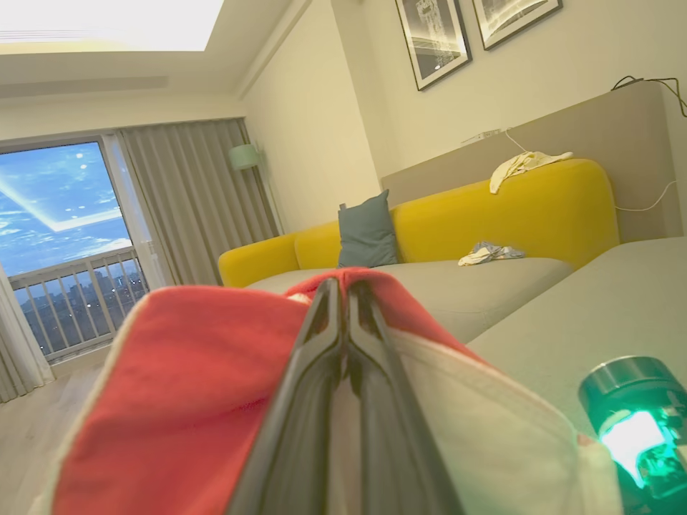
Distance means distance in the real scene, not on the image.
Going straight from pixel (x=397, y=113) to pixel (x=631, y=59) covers 1.39 meters.
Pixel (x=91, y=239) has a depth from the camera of 3.24 meters.
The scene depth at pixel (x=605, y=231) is 1.25 meters.
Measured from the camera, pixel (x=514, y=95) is 1.80 meters away.
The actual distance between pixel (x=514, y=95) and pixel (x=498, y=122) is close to 0.16 meters.
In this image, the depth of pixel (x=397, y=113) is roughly 2.46 meters.
